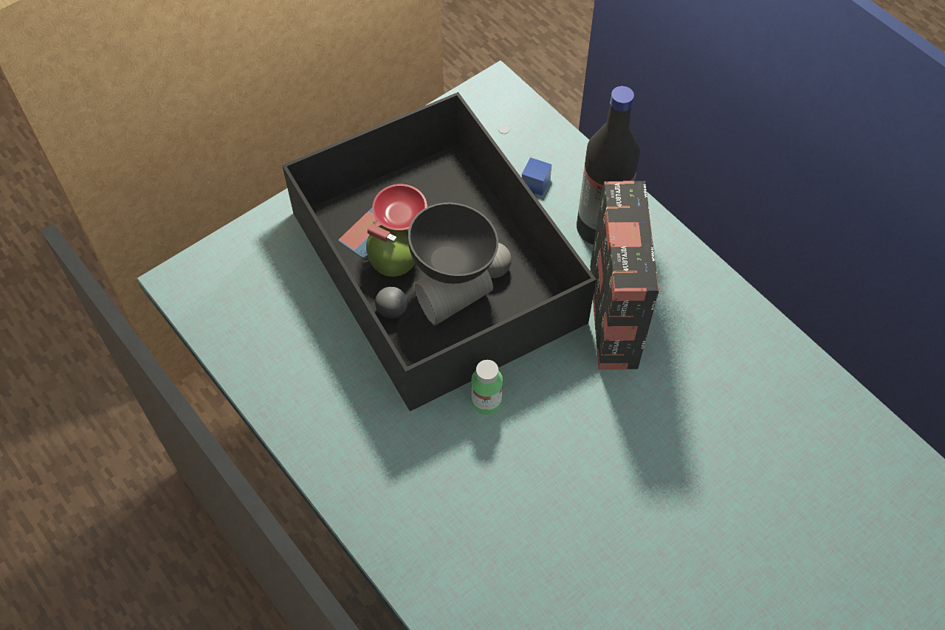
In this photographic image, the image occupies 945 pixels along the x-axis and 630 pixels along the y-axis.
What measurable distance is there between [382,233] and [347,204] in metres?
0.168

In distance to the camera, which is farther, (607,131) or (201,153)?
(201,153)

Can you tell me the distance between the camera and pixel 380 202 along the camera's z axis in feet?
5.416

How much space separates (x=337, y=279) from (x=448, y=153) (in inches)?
12.46

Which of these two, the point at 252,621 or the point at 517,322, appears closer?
the point at 517,322

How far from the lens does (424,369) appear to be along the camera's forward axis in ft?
4.908

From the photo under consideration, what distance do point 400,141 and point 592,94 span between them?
0.595 m

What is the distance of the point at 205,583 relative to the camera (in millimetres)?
2091

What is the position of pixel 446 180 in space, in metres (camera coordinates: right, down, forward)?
(-0.042, -0.217, 1.787)

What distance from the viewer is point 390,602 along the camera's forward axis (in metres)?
1.433

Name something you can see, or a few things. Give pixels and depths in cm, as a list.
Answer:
- cup (449, 296): 160.1 cm
- block (537, 175): 174.8 cm

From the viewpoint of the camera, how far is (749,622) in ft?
4.656

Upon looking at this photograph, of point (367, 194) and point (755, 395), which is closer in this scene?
point (755, 395)

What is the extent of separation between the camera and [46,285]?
243.7cm

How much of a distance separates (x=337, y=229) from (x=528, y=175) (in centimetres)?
31.2

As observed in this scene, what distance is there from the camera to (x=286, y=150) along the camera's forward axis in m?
2.017

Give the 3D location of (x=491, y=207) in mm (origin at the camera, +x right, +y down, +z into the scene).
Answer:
(30, -170, 1758)

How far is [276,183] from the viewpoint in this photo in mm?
2063
